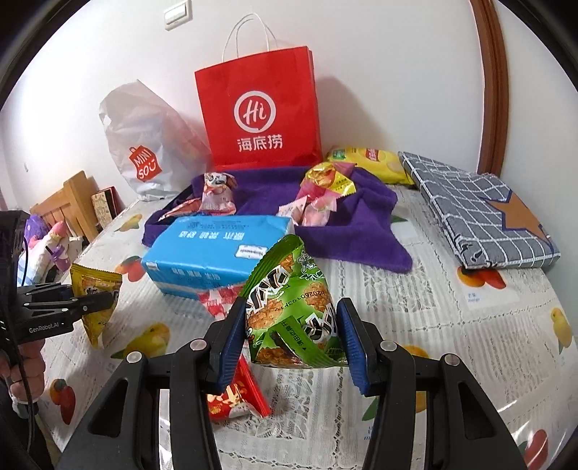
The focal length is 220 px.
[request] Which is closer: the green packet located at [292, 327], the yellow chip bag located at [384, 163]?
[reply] The green packet is nearer the lens.
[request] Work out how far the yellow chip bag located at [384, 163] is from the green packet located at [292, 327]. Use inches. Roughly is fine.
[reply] 16 in or so.
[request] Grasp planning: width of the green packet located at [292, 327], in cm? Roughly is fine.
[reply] It measures about 4 cm.
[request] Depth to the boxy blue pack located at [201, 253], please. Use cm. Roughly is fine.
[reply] The depth is 19 cm.
